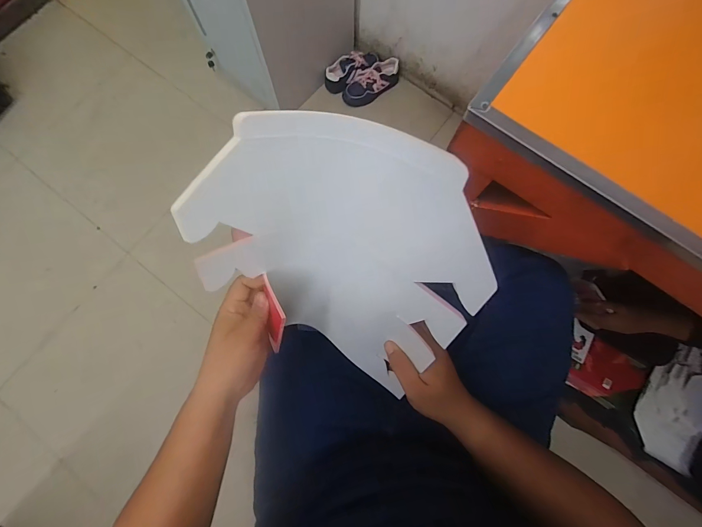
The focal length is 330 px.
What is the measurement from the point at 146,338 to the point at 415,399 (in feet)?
3.712

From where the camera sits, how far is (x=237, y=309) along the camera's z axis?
1.261 feet

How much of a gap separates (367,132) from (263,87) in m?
1.081

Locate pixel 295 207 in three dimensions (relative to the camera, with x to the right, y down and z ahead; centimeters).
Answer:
(-5.0, -5.0, 29.7)

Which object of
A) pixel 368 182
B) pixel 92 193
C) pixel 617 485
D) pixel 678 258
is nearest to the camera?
pixel 368 182

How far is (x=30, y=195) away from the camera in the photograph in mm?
1258

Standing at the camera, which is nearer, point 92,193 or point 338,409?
point 338,409

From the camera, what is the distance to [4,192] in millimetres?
1249

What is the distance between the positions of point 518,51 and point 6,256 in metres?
1.680

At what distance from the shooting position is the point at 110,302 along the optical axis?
1176mm

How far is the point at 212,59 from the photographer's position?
1239 millimetres

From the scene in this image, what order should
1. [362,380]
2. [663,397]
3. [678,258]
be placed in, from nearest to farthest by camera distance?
[678,258] < [362,380] < [663,397]

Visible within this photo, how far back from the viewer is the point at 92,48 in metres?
1.422

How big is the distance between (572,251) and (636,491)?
1124mm

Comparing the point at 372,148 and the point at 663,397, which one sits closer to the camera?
the point at 372,148

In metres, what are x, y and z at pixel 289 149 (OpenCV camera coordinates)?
(-0.047, -0.087, 0.252)

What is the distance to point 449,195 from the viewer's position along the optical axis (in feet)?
0.789

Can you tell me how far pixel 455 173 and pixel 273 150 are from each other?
0.442 feet

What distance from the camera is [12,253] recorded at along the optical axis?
3.976 feet

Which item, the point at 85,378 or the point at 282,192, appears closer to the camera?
the point at 282,192

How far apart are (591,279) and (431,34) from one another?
3.079ft

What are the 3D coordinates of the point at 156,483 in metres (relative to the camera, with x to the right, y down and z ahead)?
(-0.190, 0.215, 0.324)

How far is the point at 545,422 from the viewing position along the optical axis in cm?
46.4
